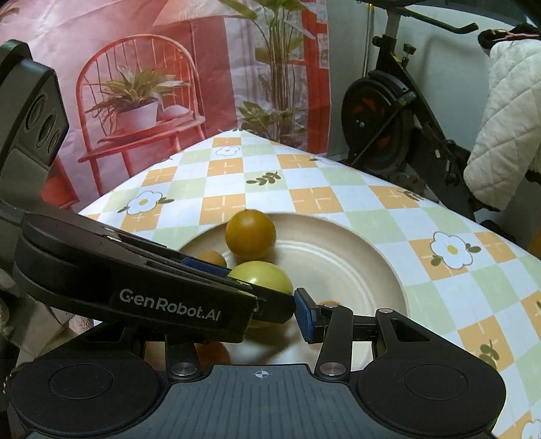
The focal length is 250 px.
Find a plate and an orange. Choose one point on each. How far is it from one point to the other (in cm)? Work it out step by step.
Plate: pixel (324, 258), depth ~ 21.8 cm
Orange: pixel (250, 232), depth ~ 20.3 cm
Offset across the image ~ 6.8 cm
Depth offset = 21.8 - 20.3 = 1.5 cm
Total distance = sqrt(offset across the image**2 + depth offset**2) = sqrt(6.8**2 + 1.5**2) = 7.0 cm
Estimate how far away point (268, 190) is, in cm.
32.0
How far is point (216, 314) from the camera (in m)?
0.079
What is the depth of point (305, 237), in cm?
23.0
